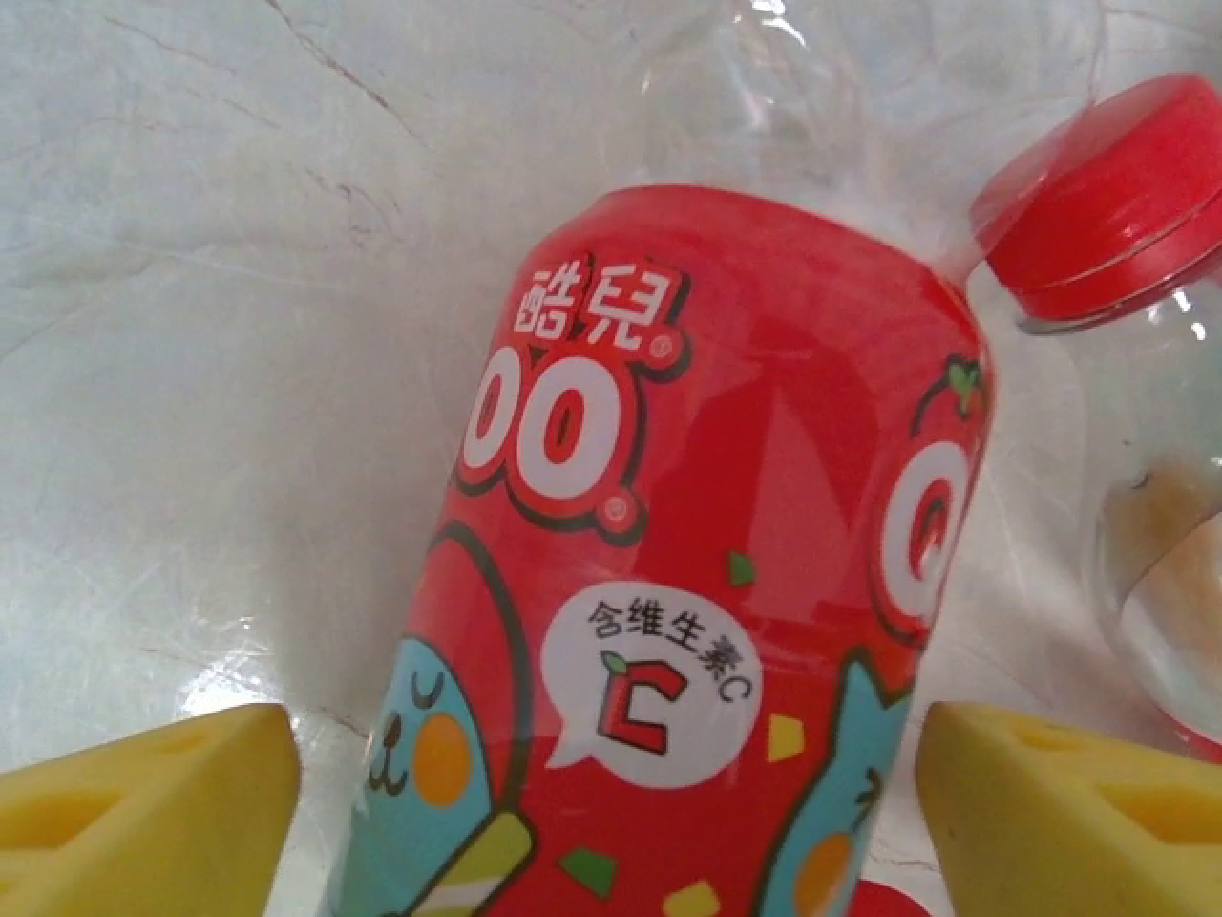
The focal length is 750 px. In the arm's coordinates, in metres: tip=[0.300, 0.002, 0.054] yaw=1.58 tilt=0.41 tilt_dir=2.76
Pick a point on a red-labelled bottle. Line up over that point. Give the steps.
Red-labelled bottle: at (688, 574)
Where the gripper would land: (606, 744)
Gap right in the picture: about 0.004 m
Gap up in the picture: about 0.026 m
Picture right, in the arm's axes = (cos(yaw), sin(yaw)) = (cos(1.58), sin(1.58)) = (-0.009, 1.000)
Picture up, in the arm's axes = (-sin(yaw), cos(yaw)) = (-1.000, -0.009)
Move = gap right * picture right + gap up * picture up = 0.004 * (-0.009, 1.000) + 0.026 * (-1.000, -0.009) = (-0.026, 0.004) m
New position = tip + move = (0.300, 0.002) + (-0.026, 0.004) = (0.274, 0.006) m
Length of the move = sqrt((-0.026)^2 + 0.004^2) = 0.026 m
Lined up before the move (within 0.02 m)? 0.026 >= 0.02, so no
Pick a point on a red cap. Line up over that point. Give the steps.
Red cap: at (1117, 191)
Where the gripper would land: (606, 744)
Gap right in the picture: about 0.060 m
Gap up in the picture: about 0.066 m
Picture right, in the arm's axes = (cos(yaw), sin(yaw)) = (cos(1.58), sin(1.58)) = (-0.009, 1.000)
Picture up, in the arm's axes = (-sin(yaw), cos(yaw)) = (-1.000, -0.009)
Move = gap right * picture right + gap up * picture up = 0.060 * (-0.009, 1.000) + 0.066 * (-1.000, -0.009) = (-0.067, 0.059) m
New position = tip + move = (0.300, 0.002) + (-0.067, 0.059) = (0.233, 0.061) m
Length of the move = sqrt((-0.067)^2 + 0.059^2) = 0.089 m
Lined up before the move (within 0.02 m)? 0.089 >= 0.02, so no
